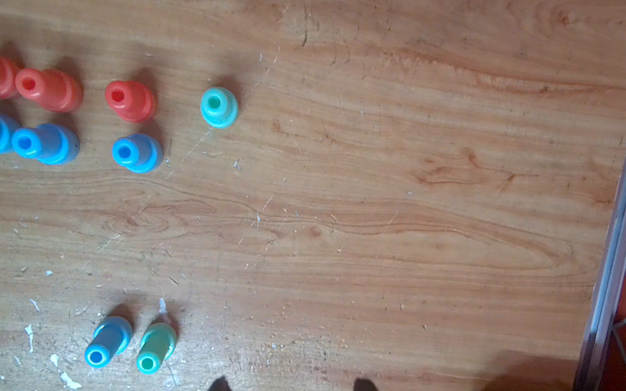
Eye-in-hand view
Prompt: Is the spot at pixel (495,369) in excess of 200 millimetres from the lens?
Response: yes

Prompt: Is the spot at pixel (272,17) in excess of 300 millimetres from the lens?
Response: no

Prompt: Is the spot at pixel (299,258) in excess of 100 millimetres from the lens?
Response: yes

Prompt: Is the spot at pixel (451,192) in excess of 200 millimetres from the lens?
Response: yes

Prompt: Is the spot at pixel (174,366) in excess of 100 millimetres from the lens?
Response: yes

